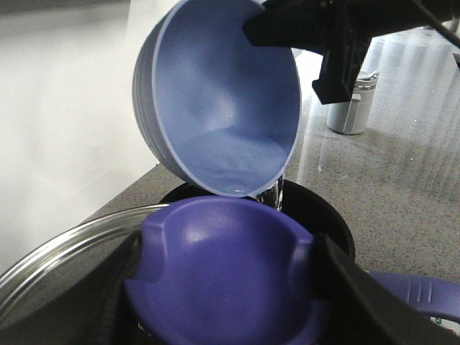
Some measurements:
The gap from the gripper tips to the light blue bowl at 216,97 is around 0.21m.
